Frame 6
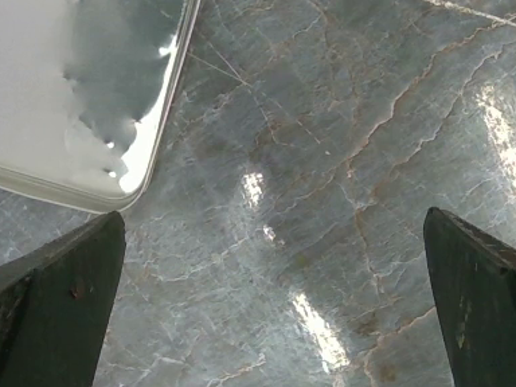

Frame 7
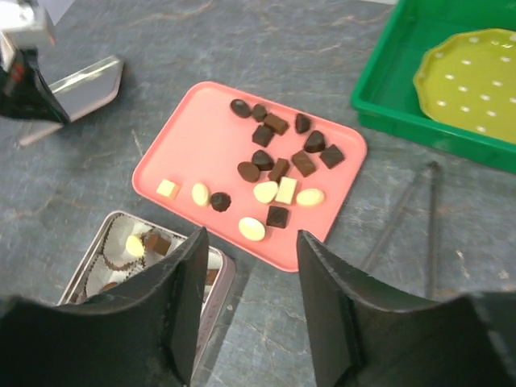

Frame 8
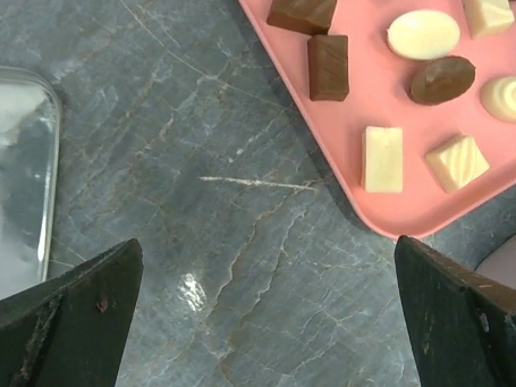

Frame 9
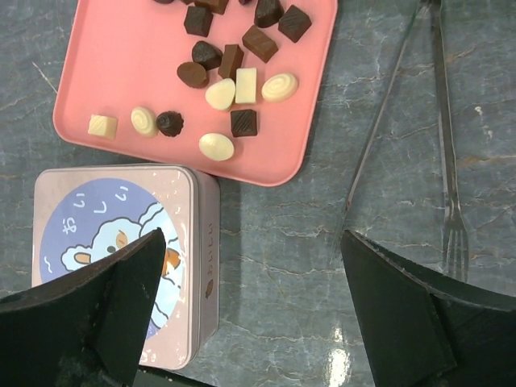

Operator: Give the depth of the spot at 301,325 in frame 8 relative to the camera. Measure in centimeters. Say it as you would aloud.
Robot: Twenty-six centimetres.
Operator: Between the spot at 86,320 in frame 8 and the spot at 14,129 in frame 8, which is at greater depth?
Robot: The spot at 14,129 in frame 8.
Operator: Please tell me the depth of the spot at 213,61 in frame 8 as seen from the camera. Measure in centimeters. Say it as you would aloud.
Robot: Twenty-five centimetres.
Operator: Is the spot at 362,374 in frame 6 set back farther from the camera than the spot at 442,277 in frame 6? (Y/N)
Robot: Y.
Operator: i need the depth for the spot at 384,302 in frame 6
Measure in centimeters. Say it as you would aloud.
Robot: Twenty-six centimetres.
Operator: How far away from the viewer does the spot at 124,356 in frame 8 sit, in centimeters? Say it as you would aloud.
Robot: Twenty-five centimetres.
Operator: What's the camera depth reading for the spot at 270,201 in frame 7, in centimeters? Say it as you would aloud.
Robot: Forty-three centimetres.
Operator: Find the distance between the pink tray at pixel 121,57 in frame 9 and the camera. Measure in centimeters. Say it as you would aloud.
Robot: Thirty-seven centimetres.
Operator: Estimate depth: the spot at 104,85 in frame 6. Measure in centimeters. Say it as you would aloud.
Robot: Twenty-five centimetres.
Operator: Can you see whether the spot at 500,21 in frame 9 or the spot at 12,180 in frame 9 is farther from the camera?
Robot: The spot at 12,180 in frame 9.
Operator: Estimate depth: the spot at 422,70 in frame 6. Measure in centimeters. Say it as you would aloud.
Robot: Twenty-four centimetres.
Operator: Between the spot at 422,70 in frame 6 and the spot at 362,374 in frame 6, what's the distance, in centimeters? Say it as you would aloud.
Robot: Fifteen centimetres.
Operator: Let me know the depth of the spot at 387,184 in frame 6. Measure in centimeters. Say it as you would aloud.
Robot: Twenty-five centimetres.
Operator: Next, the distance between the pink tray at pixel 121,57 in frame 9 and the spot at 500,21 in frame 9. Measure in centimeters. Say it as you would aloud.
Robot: Forty centimetres.
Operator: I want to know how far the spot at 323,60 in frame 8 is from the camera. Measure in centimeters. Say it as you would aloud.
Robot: Twenty-four centimetres.
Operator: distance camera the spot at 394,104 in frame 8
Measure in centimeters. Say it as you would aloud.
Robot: Twenty-six centimetres.
